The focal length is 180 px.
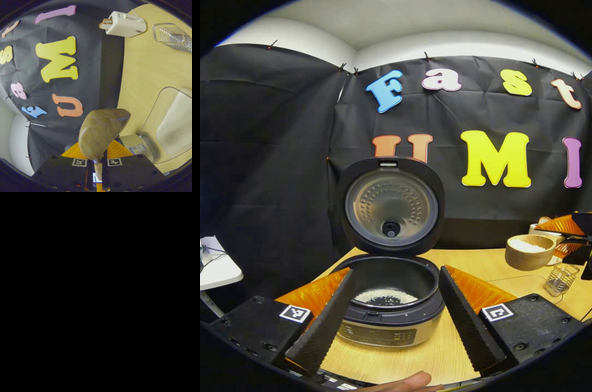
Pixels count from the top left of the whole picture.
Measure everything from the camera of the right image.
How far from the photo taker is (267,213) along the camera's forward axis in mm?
660

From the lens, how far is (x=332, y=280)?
0.116 metres

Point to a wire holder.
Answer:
(561, 278)

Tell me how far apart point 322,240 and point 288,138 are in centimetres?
64.8

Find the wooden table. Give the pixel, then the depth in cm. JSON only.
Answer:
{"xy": [483, 261], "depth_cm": 57.0}

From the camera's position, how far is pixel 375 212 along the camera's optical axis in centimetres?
35.0

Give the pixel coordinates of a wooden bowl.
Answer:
[529,252]

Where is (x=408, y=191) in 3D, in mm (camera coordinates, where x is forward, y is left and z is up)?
(322, -23, 10)

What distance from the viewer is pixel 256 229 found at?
0.615m

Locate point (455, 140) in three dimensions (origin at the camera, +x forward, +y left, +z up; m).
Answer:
(0.718, -0.267, 0.286)

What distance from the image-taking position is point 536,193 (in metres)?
0.578

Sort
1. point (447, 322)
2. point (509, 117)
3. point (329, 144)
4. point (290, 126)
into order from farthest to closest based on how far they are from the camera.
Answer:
1. point (329, 144)
2. point (290, 126)
3. point (509, 117)
4. point (447, 322)

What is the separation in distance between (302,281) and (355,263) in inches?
29.46

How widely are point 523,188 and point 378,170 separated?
664 millimetres

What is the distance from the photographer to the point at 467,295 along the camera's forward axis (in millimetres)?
89

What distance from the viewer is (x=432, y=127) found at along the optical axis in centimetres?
75.5

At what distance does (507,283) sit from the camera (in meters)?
0.377

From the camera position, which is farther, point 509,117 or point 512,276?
point 509,117

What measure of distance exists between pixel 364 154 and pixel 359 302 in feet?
2.556

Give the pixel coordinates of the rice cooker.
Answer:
[390,304]

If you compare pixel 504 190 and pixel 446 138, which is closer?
pixel 504 190
